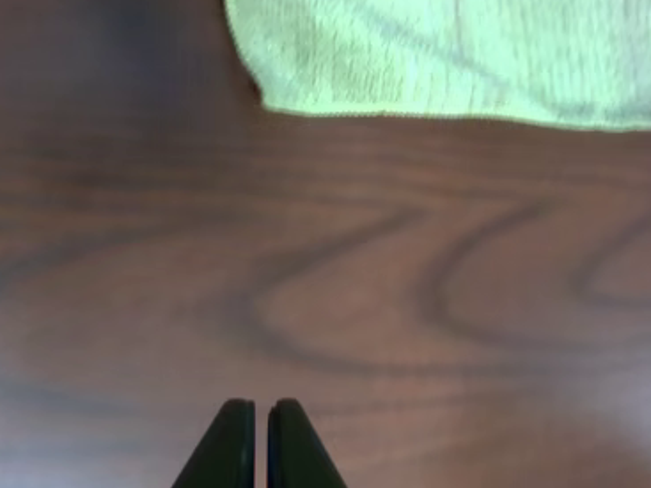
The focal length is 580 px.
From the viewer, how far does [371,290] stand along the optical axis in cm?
26.2

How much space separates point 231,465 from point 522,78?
28.5cm

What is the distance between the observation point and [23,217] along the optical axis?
195mm

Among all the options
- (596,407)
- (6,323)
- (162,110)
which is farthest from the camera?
(596,407)

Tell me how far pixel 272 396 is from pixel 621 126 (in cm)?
25.4

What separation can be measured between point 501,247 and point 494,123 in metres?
0.063

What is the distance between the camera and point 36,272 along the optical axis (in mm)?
196

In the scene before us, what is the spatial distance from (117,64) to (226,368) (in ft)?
0.414

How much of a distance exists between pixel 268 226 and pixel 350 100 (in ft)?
0.217

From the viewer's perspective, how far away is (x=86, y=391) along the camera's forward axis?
7.97 inches

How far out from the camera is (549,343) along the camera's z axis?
0.310 meters

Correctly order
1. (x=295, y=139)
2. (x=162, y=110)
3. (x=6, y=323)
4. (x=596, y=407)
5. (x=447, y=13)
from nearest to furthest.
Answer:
(x=6, y=323), (x=162, y=110), (x=295, y=139), (x=447, y=13), (x=596, y=407)

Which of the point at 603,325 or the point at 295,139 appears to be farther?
the point at 603,325

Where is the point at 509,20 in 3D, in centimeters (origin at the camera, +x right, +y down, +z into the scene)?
(9.4, -11.5, 30.5)

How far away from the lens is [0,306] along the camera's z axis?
0.625 ft

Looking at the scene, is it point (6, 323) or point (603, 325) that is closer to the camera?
point (6, 323)

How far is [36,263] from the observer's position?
0.196 metres

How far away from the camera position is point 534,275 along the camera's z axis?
0.308 m

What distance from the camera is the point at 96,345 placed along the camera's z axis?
0.205m

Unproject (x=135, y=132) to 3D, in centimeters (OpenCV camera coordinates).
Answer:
(-7.4, -4.3, 21.5)

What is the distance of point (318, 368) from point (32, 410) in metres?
0.113

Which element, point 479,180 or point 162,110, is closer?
point 162,110

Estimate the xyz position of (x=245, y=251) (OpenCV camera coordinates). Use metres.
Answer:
(-0.033, 0.003, 0.234)
